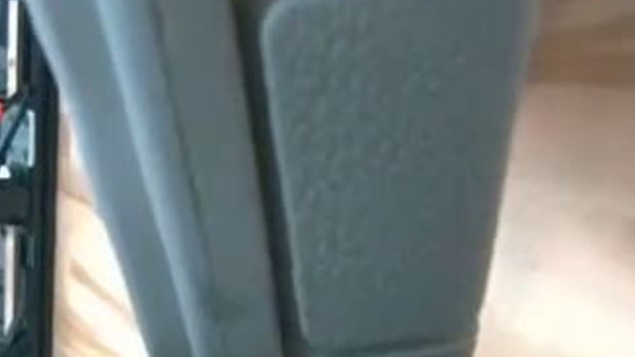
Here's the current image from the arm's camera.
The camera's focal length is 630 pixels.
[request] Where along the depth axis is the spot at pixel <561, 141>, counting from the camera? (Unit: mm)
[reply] 201
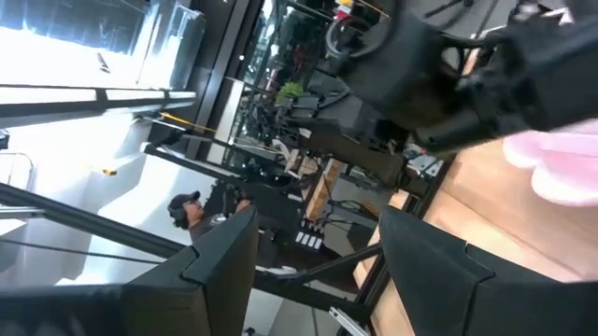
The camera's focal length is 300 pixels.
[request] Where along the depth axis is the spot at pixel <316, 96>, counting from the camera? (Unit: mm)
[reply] 391
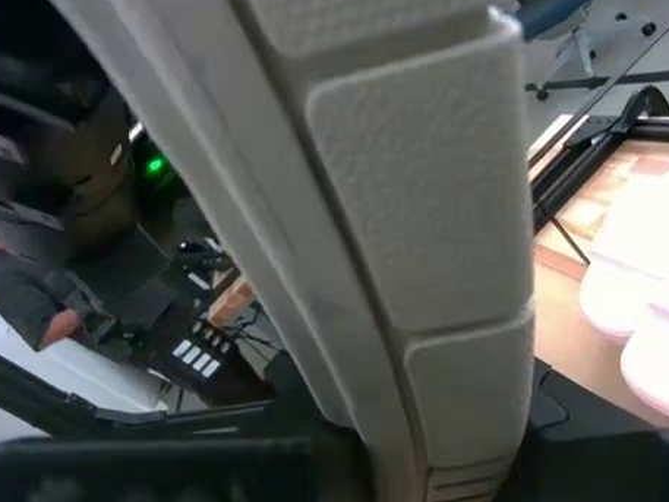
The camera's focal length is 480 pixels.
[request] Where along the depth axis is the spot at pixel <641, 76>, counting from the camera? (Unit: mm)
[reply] 2118
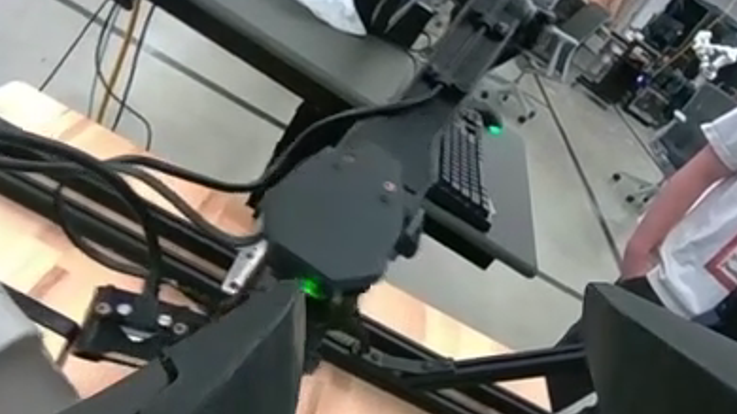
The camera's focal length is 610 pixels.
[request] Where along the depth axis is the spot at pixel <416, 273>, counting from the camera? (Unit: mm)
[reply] 2406
